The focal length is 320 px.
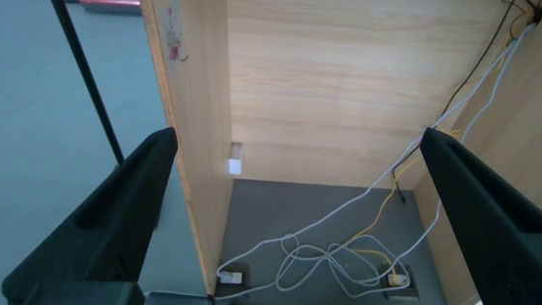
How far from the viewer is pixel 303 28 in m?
0.836

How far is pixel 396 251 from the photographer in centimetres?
112.2

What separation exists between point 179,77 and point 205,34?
17.2 cm

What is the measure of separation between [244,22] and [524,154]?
744 mm

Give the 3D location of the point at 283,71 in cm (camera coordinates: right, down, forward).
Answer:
(3.7, -22.1, 92.3)

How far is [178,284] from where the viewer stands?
1.026 m

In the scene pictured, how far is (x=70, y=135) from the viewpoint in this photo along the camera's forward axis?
1352 mm

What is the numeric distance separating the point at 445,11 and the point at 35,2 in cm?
212.6

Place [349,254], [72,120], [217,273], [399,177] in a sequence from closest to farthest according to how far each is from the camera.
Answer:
1. [217,273]
2. [349,254]
3. [399,177]
4. [72,120]

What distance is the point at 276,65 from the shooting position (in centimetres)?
91.0

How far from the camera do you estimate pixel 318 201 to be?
1.223m

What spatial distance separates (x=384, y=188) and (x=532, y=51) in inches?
25.74

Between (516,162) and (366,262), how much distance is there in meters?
0.531

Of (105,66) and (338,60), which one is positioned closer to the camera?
(338,60)

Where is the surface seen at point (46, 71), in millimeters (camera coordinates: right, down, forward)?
(-1039, -373, 1564)

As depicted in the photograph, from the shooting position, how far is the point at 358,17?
814 mm

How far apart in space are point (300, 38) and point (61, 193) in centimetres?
99.0

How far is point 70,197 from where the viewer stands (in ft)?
3.896

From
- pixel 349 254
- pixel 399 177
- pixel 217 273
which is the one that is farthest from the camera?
pixel 399 177

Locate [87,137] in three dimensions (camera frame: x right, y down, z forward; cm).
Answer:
(-73.5, -5.9, 134.9)

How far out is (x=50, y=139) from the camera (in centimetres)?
133.7

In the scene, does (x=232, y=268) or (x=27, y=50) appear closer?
(x=232, y=268)

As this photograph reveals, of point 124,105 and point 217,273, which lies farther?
point 124,105
